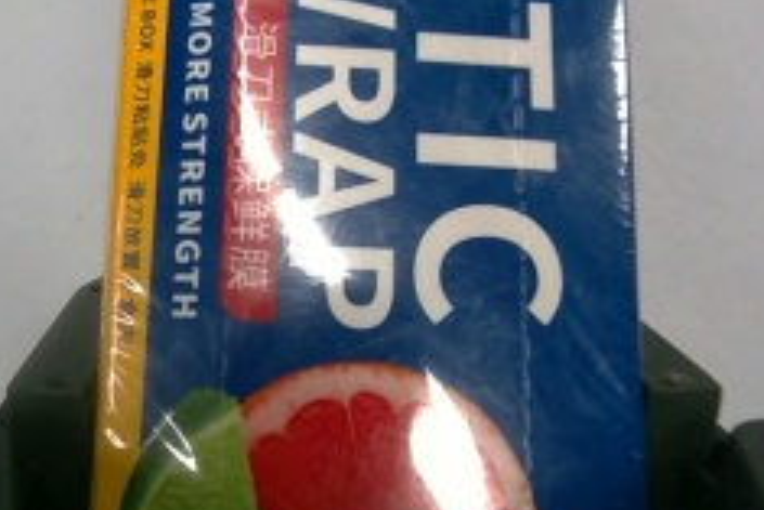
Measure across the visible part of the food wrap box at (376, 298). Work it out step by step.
Actual span ≈ 5.4 cm
Edge pixels: (105, 298), (635, 298)
Span in the image = 635 - 105 = 530 px
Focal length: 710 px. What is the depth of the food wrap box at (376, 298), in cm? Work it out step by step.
Distance from the camera = focal length × actual span / span in the image = 710 × 5.4 / 530 = 7.2 cm
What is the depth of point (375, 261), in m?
0.07
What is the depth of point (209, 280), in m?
0.07
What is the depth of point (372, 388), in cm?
7.0
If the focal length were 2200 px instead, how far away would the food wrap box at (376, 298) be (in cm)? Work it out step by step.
Distance from the camera = focal length × actual span / span in the image = 2200 × 5.4 / 530 = 22.4 cm
